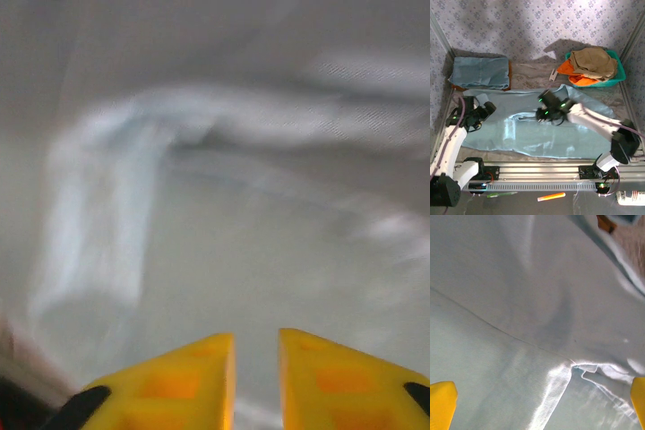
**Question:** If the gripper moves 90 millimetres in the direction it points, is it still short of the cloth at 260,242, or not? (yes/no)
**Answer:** Yes

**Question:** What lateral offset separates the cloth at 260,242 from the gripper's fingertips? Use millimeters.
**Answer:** right 5

